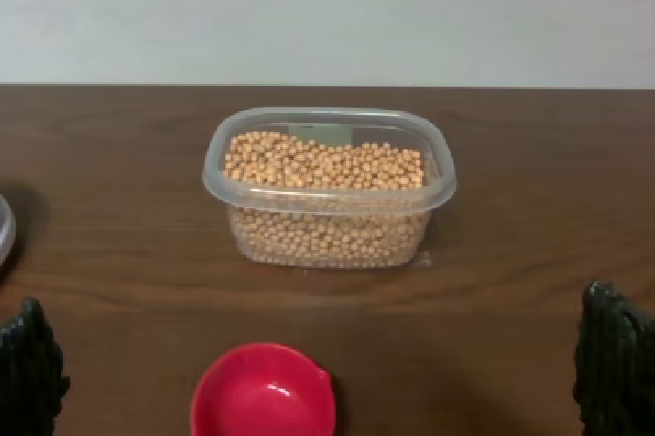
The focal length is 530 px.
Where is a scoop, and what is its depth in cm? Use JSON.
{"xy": [262, 402], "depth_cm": 25.4}
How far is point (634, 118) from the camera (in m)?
0.56
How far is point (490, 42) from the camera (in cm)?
60.4
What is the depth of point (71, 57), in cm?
60.4
